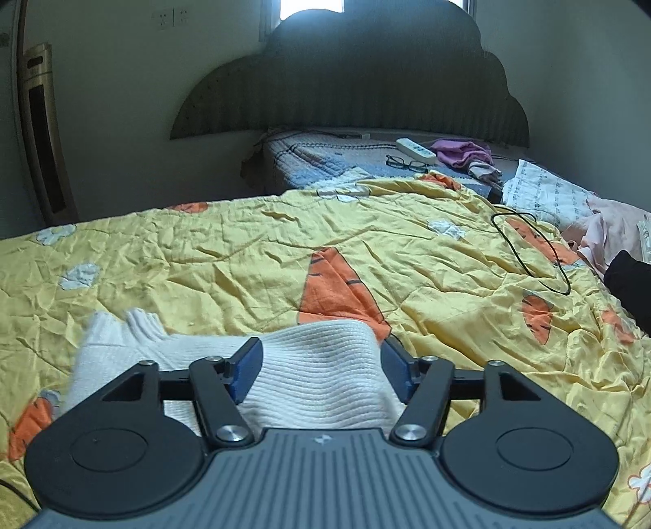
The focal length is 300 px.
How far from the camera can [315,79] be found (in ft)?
3.593

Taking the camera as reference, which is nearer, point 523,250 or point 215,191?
point 523,250

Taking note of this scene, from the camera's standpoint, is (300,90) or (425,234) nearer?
(425,234)

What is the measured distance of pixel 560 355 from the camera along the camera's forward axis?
26.0cm

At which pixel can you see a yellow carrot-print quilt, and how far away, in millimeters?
[252,244], 416 millimeters

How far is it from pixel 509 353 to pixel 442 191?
0.414 m

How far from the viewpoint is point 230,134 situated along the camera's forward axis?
112.8 centimetres

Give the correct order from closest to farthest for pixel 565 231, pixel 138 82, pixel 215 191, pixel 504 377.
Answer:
pixel 504 377, pixel 565 231, pixel 138 82, pixel 215 191

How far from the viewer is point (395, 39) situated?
1052 mm

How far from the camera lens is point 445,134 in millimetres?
1410

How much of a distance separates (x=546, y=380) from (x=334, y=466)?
30.2 centimetres

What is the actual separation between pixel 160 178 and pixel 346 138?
78.5 cm

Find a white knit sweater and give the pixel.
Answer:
[317,374]

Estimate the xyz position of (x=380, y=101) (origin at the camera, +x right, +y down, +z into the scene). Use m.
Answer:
(0.265, -0.775, 1.227)

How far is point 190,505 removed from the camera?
3.8 cm

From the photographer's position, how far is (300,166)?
0.813 m

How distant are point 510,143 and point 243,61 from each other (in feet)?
5.428

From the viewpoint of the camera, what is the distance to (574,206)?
0.645 m

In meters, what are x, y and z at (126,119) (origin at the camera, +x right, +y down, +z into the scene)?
(-0.787, -0.612, 0.928)
